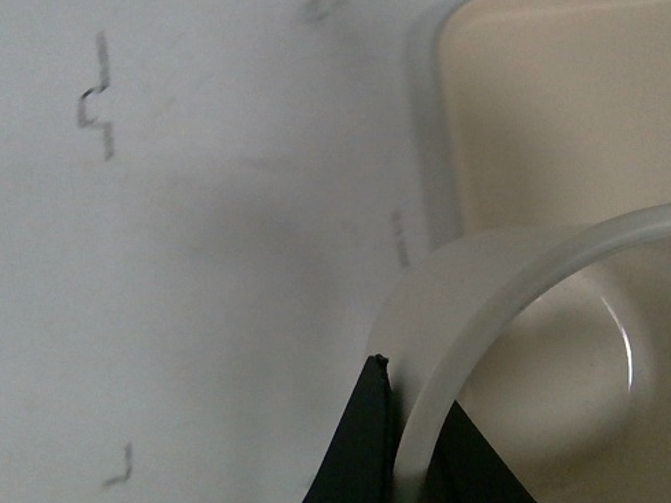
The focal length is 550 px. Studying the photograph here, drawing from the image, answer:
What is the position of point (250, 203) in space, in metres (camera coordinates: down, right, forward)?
(-0.024, -0.042, 0.268)

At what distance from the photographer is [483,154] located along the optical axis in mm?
270

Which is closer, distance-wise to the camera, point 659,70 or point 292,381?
point 292,381

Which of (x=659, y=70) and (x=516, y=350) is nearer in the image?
(x=516, y=350)

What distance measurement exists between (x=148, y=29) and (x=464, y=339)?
281 millimetres

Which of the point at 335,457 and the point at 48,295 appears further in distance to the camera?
the point at 48,295

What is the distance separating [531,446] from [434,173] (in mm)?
145

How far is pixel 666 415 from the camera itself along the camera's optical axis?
0.15m

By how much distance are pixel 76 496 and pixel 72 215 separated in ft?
0.42

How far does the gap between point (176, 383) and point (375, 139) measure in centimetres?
15.1

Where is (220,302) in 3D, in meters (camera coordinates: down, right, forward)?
(0.024, -0.054, 0.257)

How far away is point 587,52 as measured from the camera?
0.28m

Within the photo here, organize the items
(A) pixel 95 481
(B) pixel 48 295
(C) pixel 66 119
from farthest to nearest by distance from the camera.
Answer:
(C) pixel 66 119 > (B) pixel 48 295 > (A) pixel 95 481

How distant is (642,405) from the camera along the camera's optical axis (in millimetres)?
156

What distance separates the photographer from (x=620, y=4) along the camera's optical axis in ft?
0.94

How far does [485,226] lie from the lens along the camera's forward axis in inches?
10.31

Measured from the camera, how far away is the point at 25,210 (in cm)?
26.9

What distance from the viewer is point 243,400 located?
0.25 metres

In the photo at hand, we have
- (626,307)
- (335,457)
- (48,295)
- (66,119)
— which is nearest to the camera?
(335,457)

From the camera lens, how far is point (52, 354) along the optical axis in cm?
25.3

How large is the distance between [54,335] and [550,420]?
0.710 ft

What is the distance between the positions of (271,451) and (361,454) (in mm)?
181

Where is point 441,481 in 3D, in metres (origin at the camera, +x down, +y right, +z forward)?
(0.030, 0.014, 0.072)
